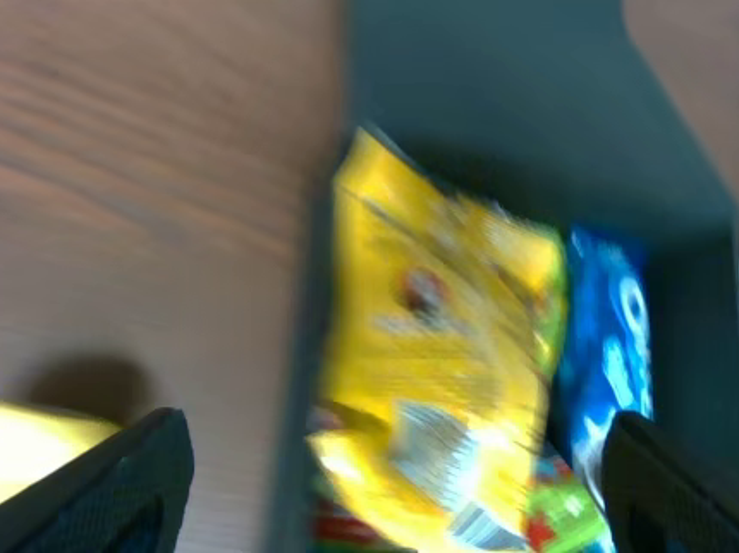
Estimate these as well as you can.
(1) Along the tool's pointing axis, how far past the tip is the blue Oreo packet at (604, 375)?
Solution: 14.1cm
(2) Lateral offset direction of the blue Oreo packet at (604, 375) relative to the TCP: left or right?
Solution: right
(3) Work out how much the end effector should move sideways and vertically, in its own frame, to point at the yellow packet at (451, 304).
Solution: 2.2cm to the right, then 4.1cm down
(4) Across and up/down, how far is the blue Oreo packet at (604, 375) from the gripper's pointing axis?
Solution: 10.1cm to the right, then 10.1cm down
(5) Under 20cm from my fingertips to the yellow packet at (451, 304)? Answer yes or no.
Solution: yes
